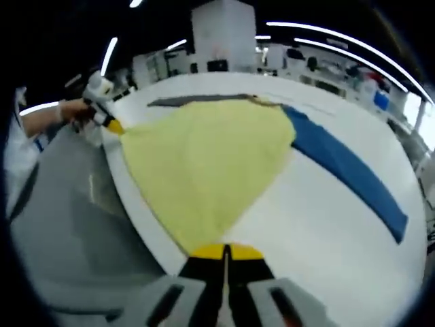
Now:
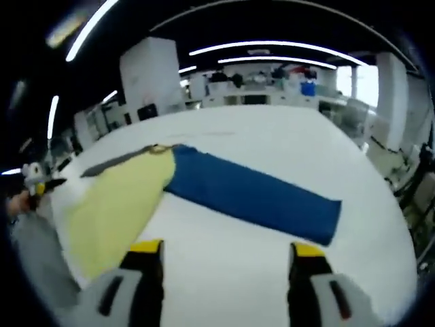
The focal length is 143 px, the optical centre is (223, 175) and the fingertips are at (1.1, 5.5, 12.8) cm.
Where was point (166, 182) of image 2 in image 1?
[290, 138]
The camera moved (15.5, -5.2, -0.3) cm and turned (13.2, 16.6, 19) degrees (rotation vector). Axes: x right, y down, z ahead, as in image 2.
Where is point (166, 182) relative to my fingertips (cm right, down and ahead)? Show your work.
Same point in image 1: (290, 138)
Lens distortion: too large to triangulate
Depth by eye ≈ 28.1 cm
Right of the camera ≈ -11.9 cm
Down from the camera ≈ 1.5 cm
From the fingertips = (right, down, depth) - fingertips = (-11.9, 1.5, 28.1) - (1.1, 5.5, 12.8) = (-13.0, -4.0, 15.3) cm
Is that point where the fingertips would close? no
